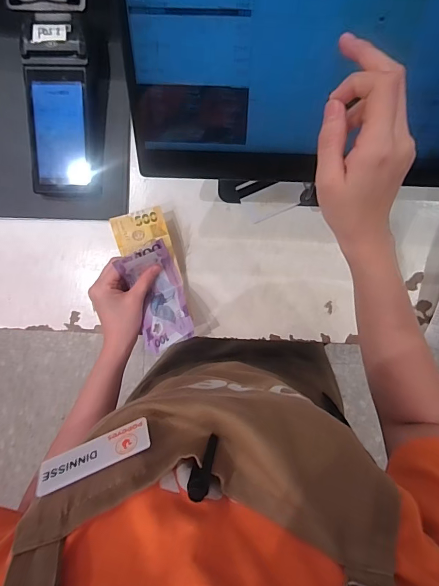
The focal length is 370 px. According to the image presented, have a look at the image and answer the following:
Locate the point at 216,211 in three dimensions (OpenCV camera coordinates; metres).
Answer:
(-0.004, -0.111, 0.506)

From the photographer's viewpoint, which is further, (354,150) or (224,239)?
(224,239)

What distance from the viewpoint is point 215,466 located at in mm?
239

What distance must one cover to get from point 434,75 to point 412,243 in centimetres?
24.6

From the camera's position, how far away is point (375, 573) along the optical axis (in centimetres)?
18.5

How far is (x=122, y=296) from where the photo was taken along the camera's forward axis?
0.454m

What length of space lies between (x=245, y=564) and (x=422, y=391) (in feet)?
0.767

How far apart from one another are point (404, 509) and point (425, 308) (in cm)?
34.6

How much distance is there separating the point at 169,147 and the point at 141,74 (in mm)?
69

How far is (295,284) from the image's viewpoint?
50.6cm

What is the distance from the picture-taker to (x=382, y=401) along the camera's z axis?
0.381 meters

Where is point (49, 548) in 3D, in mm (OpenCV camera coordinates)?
(-90, 135, 196)

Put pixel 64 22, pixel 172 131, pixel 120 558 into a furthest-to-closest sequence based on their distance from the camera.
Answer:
pixel 172 131, pixel 64 22, pixel 120 558

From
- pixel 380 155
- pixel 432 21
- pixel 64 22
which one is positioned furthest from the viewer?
pixel 64 22

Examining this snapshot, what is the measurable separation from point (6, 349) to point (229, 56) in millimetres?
1292

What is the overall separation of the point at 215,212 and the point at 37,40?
296 mm

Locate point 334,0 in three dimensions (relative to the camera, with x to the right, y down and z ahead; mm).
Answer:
(85, -216, 275)

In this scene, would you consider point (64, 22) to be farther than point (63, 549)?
Yes

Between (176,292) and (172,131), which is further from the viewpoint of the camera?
(172,131)

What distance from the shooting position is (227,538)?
0.209 metres

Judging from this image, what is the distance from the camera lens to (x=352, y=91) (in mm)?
253

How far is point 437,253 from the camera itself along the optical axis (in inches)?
19.54

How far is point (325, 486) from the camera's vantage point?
0.726ft
